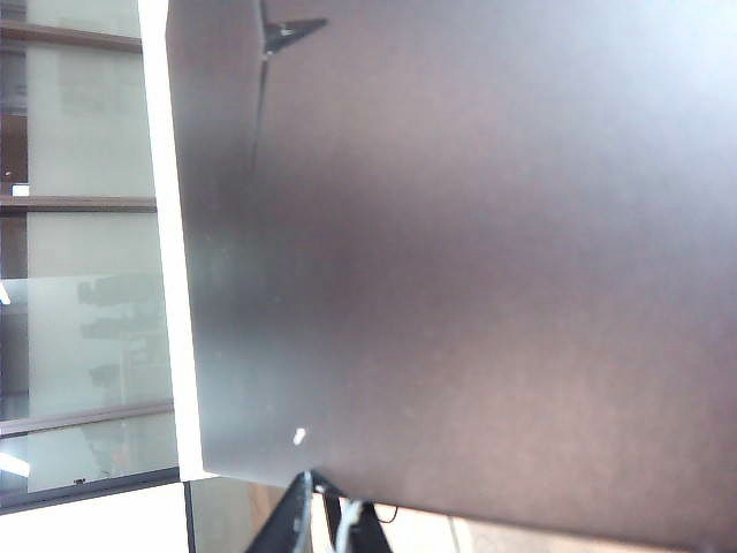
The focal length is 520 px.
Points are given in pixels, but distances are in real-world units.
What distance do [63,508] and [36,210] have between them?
1444 mm

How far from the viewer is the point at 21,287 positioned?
1.933 meters

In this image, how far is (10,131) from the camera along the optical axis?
6.812ft

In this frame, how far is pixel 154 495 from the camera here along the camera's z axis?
3.546ft

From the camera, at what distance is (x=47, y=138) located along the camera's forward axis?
212.7 centimetres

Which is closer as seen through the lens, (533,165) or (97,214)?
(533,165)

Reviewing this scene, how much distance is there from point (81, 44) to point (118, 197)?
703mm

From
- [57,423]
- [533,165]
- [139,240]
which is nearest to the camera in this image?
[533,165]

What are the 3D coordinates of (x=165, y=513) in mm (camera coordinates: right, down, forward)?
(-431, 490, 1081)

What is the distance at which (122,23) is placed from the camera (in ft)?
7.666

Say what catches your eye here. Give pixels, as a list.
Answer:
- lid (462, 254)

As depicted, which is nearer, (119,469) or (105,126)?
(119,469)

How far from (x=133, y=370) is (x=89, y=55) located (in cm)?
137.8

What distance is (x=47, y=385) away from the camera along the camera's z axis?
74.10 inches

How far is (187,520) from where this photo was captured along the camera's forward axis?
3.586ft

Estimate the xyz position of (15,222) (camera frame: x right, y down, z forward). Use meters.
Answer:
(-1.360, -0.196, 1.987)

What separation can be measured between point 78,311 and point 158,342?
30.6 centimetres

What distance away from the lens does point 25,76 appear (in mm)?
2147
